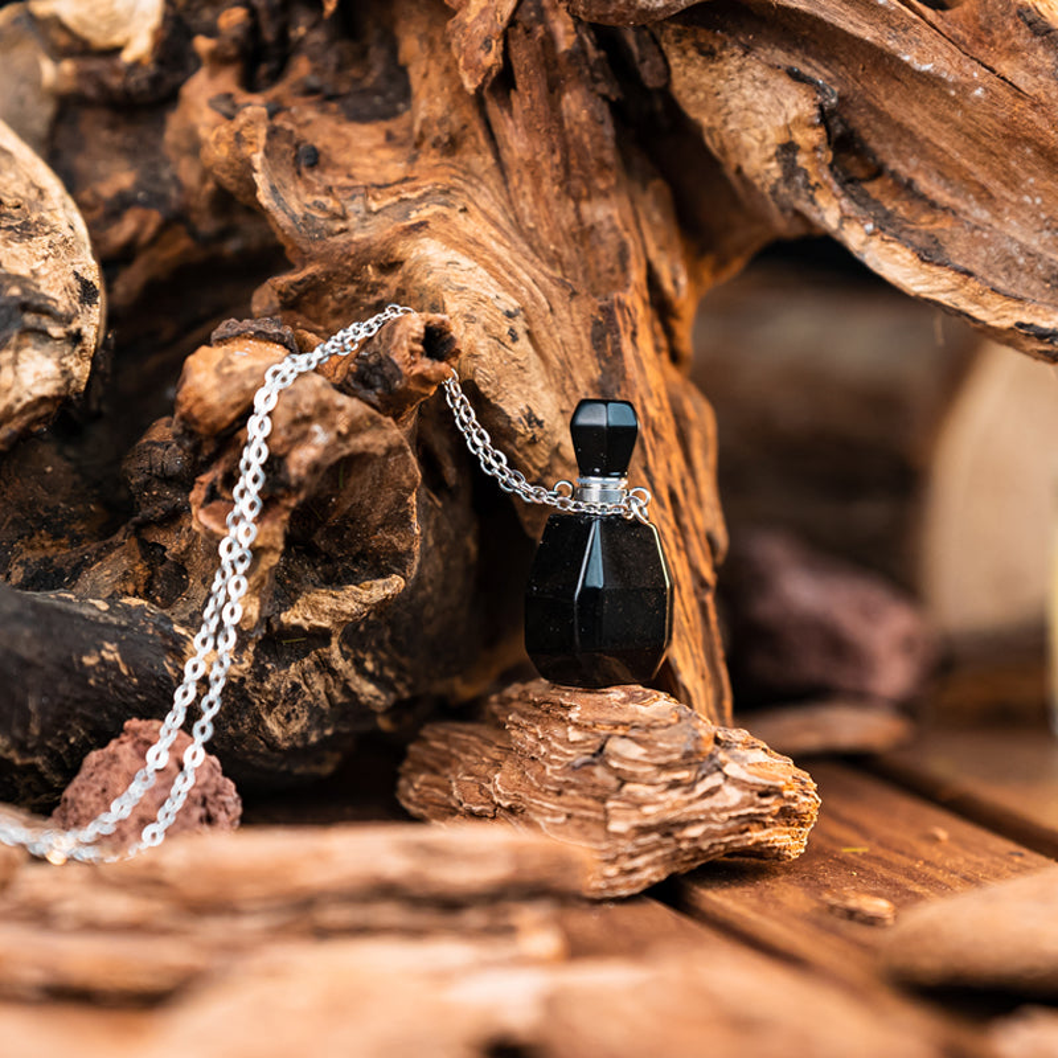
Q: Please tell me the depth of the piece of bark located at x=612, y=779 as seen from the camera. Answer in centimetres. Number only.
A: 19.5
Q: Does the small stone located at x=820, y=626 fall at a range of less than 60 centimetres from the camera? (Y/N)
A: Y
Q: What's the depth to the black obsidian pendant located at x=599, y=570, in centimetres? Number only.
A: 20.5
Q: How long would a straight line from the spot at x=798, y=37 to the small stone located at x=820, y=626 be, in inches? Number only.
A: 5.6
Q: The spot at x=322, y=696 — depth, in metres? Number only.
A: 0.215
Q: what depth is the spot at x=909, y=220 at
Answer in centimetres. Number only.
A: 22.3
